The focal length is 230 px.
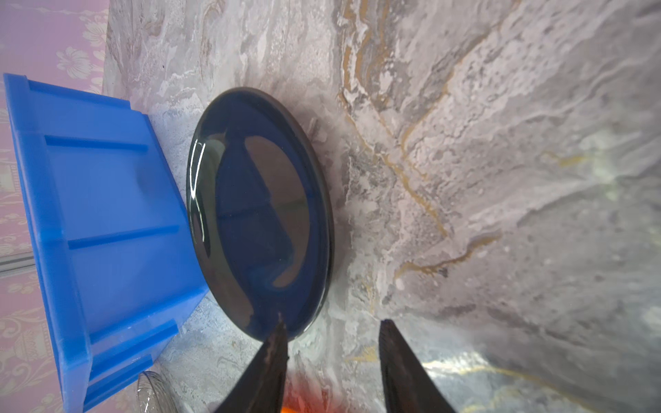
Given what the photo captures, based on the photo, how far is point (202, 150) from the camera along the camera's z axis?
16.8 cm

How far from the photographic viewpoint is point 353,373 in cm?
13.2

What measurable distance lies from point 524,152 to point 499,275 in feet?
0.136

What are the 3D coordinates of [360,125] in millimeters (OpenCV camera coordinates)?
(15, -35, 112)

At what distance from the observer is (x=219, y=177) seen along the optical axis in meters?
0.169

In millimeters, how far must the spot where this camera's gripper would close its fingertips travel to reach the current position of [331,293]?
40

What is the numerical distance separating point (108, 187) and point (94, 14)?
1.076 ft

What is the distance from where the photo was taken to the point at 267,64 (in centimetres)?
14.6

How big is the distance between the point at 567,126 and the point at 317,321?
5.60 inches

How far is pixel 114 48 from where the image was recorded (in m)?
0.324

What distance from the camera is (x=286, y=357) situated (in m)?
0.091

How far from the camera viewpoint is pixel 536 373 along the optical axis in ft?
0.268

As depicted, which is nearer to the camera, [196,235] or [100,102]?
[196,235]

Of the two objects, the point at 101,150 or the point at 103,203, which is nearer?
the point at 103,203

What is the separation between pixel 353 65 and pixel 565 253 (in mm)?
106

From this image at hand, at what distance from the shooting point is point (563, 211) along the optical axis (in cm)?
7.3

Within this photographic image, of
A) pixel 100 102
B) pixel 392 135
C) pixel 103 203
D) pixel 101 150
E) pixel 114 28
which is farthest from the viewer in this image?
pixel 114 28

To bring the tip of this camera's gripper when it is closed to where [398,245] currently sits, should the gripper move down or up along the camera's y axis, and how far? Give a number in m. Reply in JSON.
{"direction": "up", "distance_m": 0.032}

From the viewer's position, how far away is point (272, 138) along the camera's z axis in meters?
0.130

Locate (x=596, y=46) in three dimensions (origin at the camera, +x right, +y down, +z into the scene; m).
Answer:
(0.075, -0.041, 0.066)

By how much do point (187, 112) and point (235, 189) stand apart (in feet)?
0.362

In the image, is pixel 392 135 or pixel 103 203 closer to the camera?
pixel 392 135

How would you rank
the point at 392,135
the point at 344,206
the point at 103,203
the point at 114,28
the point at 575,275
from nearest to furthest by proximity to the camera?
1. the point at 575,275
2. the point at 392,135
3. the point at 344,206
4. the point at 103,203
5. the point at 114,28

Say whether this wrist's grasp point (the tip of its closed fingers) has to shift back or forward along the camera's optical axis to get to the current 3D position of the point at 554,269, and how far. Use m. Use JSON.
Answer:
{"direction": "back", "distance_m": 0.019}

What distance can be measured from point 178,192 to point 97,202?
0.065m

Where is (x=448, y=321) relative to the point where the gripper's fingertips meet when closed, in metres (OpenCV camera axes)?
(0.049, -0.004, 0.003)

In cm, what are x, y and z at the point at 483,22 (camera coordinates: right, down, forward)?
(5.3, -5.8, 8.0)
